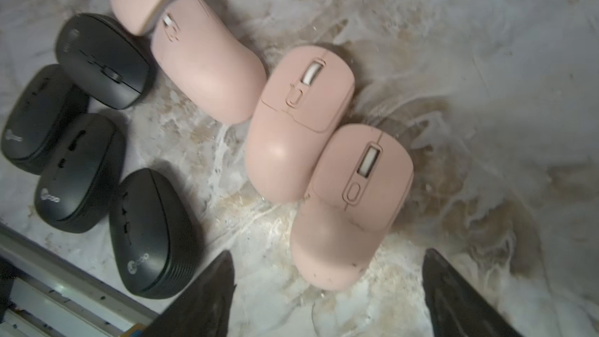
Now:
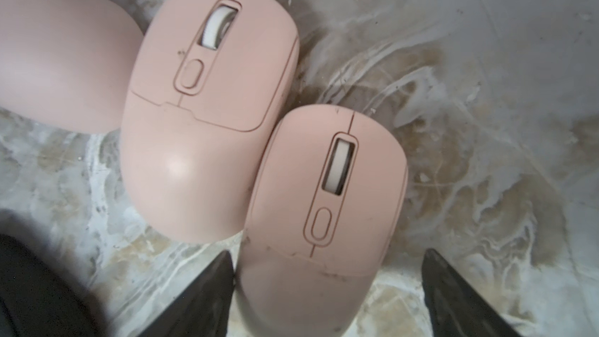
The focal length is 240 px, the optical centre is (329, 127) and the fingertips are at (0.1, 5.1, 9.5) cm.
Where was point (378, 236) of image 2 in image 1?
[388, 208]
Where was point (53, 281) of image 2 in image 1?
[183, 210]
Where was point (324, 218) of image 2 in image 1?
[356, 189]
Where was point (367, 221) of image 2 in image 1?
[382, 197]
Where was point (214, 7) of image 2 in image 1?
[310, 62]
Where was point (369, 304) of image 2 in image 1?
[378, 275]
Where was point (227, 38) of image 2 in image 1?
[316, 80]
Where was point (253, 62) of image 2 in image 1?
[327, 94]
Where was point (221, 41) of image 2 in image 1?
[312, 81]
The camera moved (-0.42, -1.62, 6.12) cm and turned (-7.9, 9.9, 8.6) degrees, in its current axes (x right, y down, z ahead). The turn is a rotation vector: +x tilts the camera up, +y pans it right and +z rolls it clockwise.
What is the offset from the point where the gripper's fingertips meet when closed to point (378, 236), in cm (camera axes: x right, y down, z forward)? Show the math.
In image 1: (388, 208)
Lens distortion: small
Without the rotation = (388, 208) rotated by (7.9, -9.9, -8.6) degrees = (353, 165)
Shift in y = 165 - 236 = -71 px
Pixels from centre = 165 - 127 = 38 px
Depth = (focal length · move down - pixels from centre · move ahead) / shift = (240 · (-1.62) - 38 · 6.12) / (-71) = (-388.8 - 232.56) / (-71) = -621.36 / (-71) = 8.8 cm
Right of the camera ≈ 1.8 cm
Down from the camera ≈ 3.7 cm
From the fingertips = (right, down, depth) - fingertips = (1.8, 3.7, 8.8) - (0.1, 5.1, 9.5) = (1.7, -1.4, -0.7) cm
Between the fingers? maybe
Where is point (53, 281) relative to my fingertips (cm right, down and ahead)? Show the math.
In image 1: (183, 210)
Lens distortion: small
Without the rotation = (183, 210) rotated by (7.9, -9.9, -8.6) degrees = (141, 208)
Shift in x = 141 - 53 = 88 px
Pixels from centre = 141 - 329 = -188 px
Depth = (focal length · move right - pixels from centre · move ahead) / shift = (240 · (-0.42) - (-188) · 6.12) / 88 = (-100.8 - (-1150.56)) / 88 = 1049.76 / 88 = 11.9 cm
Right of the camera ≈ -13.8 cm
Down from the camera ≈ 7.2 cm
From the fingertips = (right, down, depth) - fingertips = (-13.8, 7.2, 11.9) - (0.1, 5.1, 9.5) = (-13.9, 2.1, 2.4) cm
Between the fingers? no
